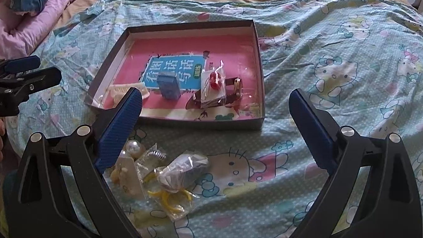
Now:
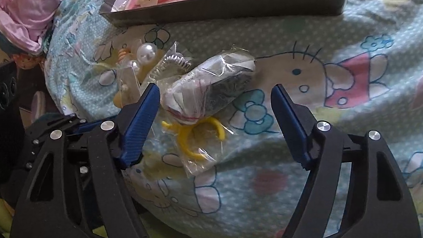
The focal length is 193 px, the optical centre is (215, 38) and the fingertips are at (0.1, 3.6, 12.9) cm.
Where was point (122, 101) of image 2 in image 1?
[121, 178]
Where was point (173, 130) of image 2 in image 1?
[156, 196]
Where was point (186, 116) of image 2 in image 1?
[172, 188]
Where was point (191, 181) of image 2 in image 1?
[173, 225]
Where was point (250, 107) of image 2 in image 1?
[205, 182]
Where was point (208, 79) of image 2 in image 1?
[184, 169]
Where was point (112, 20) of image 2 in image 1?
[95, 111]
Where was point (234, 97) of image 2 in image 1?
[196, 177]
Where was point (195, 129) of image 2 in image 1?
[174, 195]
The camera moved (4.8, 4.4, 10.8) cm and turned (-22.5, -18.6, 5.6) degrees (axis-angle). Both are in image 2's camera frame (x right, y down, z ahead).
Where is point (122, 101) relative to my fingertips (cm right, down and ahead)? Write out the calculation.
In image 1: (121, 178)
Lens distortion: too large to triangulate
Estimated depth ≈ 15.4 cm
Right of the camera ≈ -8.5 cm
Down from the camera ≈ 5.7 cm
From the fingertips = (right, down, depth) − fingertips = (-8.5, 5.7, 15.4) − (0.1, 3.6, 12.9) = (-8.6, 2.1, 2.5) cm
Is that point where the fingertips would close? no
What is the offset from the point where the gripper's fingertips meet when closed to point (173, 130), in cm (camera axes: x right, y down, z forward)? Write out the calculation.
In image 1: (156, 196)
Lens distortion: too large to triangulate
Estimated depth ≈ 14.8 cm
Right of the camera ≈ -3.6 cm
Down from the camera ≈ 7.8 cm
From the fingertips = (right, down, depth) − fingertips = (-3.6, 7.8, 14.8) − (0.1, 3.6, 12.9) = (-3.7, 4.2, 1.9) cm
Is that point where the fingertips would close? no
